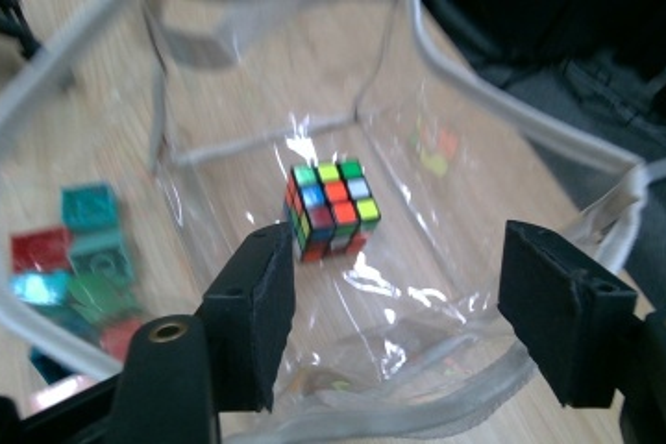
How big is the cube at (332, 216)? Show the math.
Physical span ≈ 7.1 cm
Endpoints: (322, 162), (339, 251)
Span in the image = √((339 − 322)² + (251 − 162)²) = 91 px
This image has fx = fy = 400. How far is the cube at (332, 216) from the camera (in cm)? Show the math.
Distance from the camera = focal length × physical span / span in the image = 400 × 7.1 / 91 = 31.2 cm
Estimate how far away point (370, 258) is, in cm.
34.4
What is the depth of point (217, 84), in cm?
39.4
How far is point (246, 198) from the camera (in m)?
0.342
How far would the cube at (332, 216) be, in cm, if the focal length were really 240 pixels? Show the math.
Distance from the camera = focal length × physical span / span in the image = 240 × 7.1 / 91 = 18.7 cm
